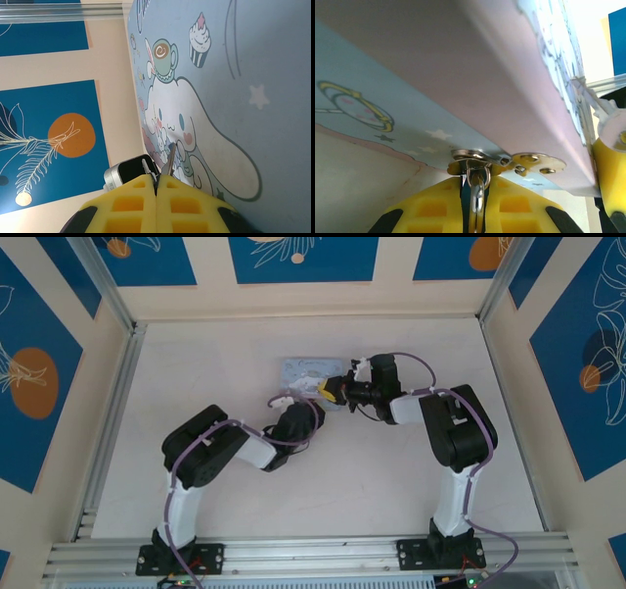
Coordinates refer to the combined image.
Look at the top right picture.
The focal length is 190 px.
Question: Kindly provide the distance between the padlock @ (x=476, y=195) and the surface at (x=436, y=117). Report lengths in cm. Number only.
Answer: 3.5

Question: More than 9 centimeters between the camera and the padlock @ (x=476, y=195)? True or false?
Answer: false

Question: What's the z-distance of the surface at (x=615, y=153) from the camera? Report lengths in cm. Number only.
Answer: 7.1

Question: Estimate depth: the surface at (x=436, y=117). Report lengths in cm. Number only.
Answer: 4.8

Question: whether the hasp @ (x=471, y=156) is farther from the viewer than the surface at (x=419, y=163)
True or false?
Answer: false

